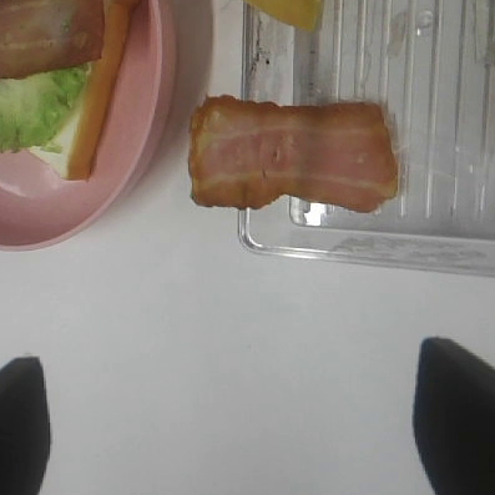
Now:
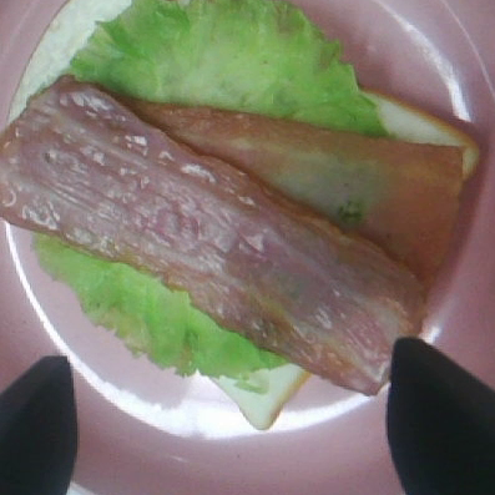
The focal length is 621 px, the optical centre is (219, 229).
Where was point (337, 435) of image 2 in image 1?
[116, 179]
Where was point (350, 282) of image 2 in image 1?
[68, 60]
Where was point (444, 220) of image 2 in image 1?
[98, 9]
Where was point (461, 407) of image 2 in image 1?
on the gripper
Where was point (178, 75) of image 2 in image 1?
out of view
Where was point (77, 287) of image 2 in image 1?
out of view
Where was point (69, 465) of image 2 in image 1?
on the gripper
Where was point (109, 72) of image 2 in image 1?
out of view
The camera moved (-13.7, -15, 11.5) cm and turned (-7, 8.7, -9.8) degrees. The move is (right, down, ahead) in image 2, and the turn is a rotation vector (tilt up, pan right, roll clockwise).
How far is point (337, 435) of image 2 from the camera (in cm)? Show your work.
Match in image 1: (116, 179)
Lens distortion: small
Corrected for the turn = (116, 179) rotated by (7, -8.7, 9.8) degrees = (31, 72)
Disparity in y = 72 - 435 = -363 px
Pixels from centre = 72 - 229 = -157 px
Depth = (focal length · move down - pixels from centre · move ahead) / disparity = (621 · (-15) - (-157) · 11.5) / (-363) = (-9315 - (-1805.5)) / (-363) = -7509.5 / (-363) = 20.7 cm
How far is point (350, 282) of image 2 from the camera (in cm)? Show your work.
Match in image 1: (68, 60)
Lens distortion: small
Corrected for the turn = (68, 60) rotated by (7, -8.7, 9.8) degrees = (-4, -70)
Disparity in x = -4 - 350 = -354 px
Pixels from centre = -4 - 219 = -223 px
Depth = (focal length · move right - pixels from centre · move ahead) / disparity = (621 · (-13.7) - (-223) · 11.5) / (-354) = (-8507.7 - (-2564.5)) / (-354) = -5943.2 / (-354) = 16.8 cm
